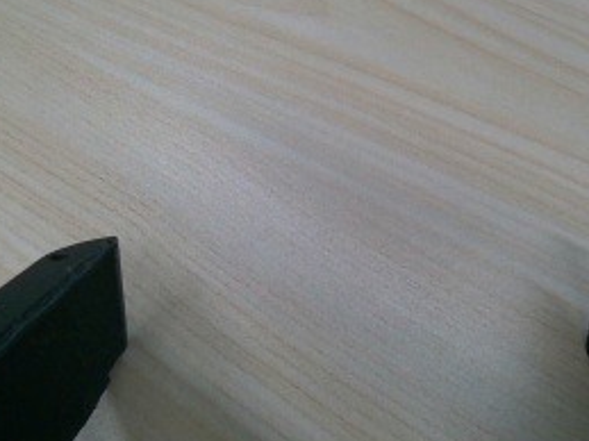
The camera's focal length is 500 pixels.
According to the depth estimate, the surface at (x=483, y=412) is 9 centimeters from the camera.
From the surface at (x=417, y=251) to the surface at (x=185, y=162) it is 6 centimeters.
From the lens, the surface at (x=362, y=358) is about 10 centimeters away.
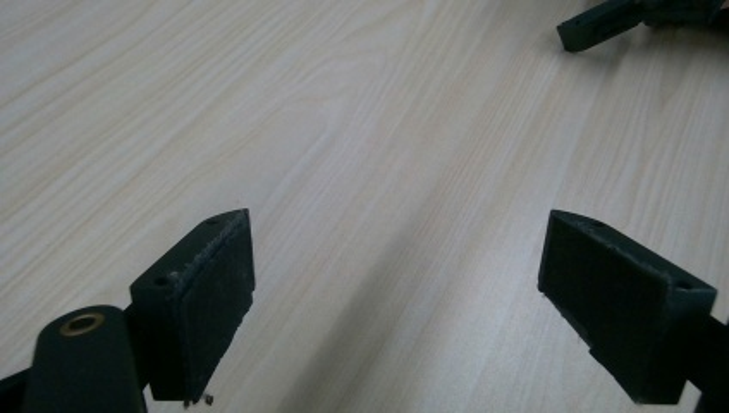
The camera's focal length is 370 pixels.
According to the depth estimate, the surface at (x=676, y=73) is 25 centimeters from the camera.
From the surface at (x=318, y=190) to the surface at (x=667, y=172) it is 20 centimeters.
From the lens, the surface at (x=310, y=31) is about 23 centimeters away.
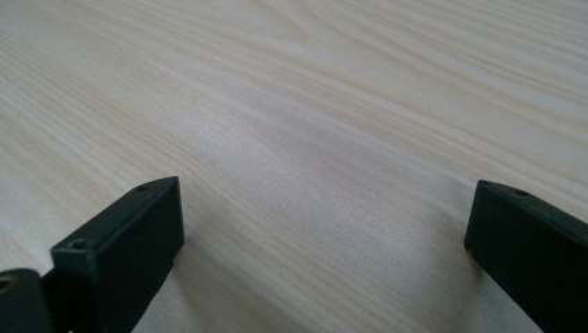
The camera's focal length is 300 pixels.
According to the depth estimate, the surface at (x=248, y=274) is 10 centimeters from the camera.
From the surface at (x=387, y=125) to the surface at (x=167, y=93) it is 9 centimeters.
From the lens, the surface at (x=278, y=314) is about 9 centimeters away.
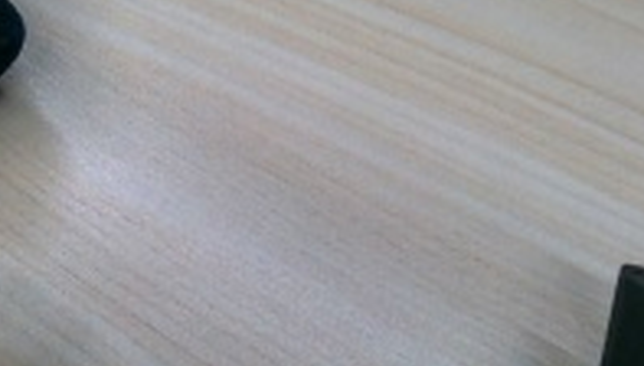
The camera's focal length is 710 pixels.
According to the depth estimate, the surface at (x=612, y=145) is 13 centimeters from the camera.
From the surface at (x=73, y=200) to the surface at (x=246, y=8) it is 5 centimeters.
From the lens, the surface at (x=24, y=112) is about 12 centimeters away.
